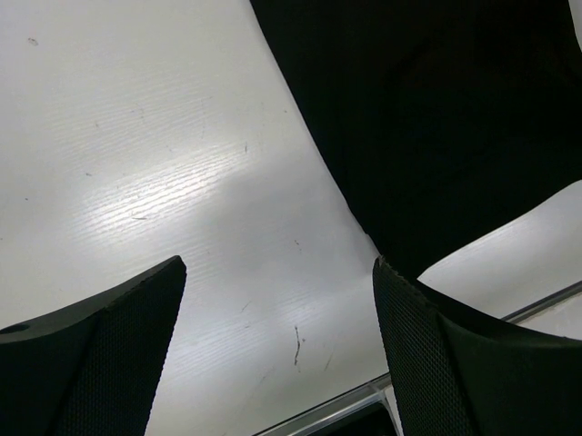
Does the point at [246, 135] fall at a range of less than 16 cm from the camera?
No
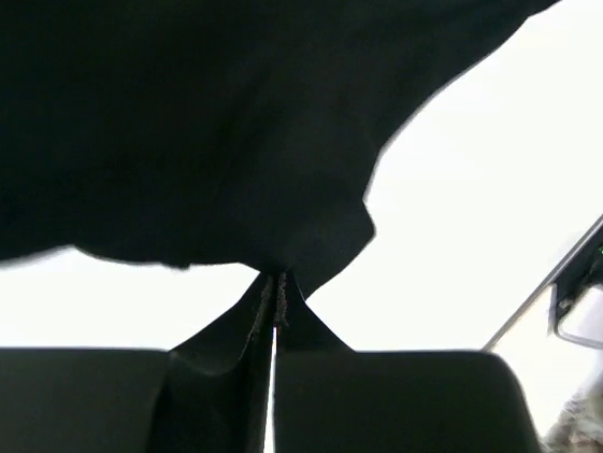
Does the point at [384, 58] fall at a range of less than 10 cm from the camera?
No
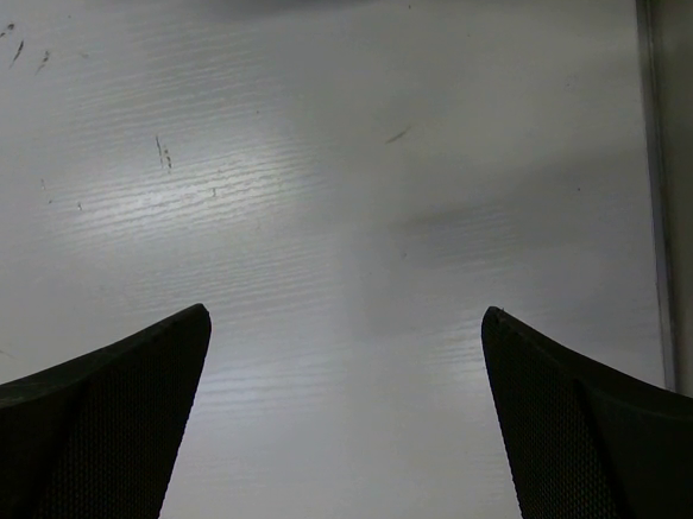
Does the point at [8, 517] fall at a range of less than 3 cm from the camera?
No
